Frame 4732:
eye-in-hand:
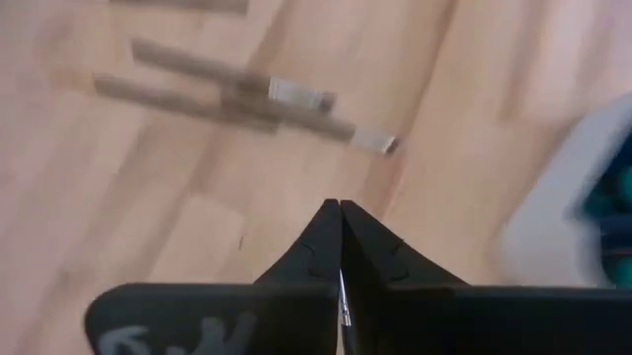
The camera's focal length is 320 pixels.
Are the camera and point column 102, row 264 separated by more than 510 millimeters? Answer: No.
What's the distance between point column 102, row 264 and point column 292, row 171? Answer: About 141 millimeters.
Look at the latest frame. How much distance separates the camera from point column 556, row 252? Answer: About 189 millimeters.
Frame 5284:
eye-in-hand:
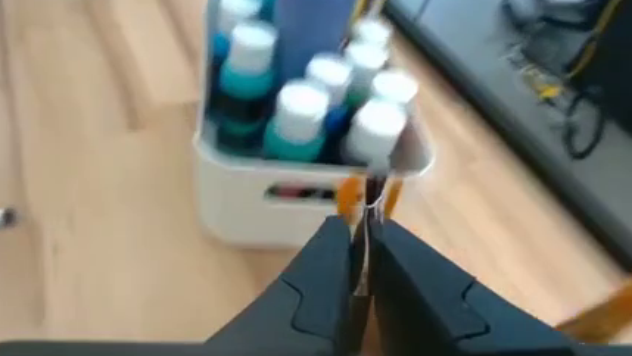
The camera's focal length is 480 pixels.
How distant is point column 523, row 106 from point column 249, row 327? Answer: About 2324 millimeters.
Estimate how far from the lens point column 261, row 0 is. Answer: About 320 millimeters.
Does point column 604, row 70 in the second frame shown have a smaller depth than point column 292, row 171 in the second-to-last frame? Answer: No.
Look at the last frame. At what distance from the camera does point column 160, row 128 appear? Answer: About 365 millimeters.
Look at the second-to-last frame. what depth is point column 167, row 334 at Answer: About 37 millimeters.
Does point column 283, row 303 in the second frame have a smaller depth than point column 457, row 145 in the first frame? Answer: Yes.
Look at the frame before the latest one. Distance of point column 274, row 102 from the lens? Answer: About 244 millimeters.
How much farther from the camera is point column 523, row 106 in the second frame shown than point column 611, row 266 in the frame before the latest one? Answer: 1954 millimeters.
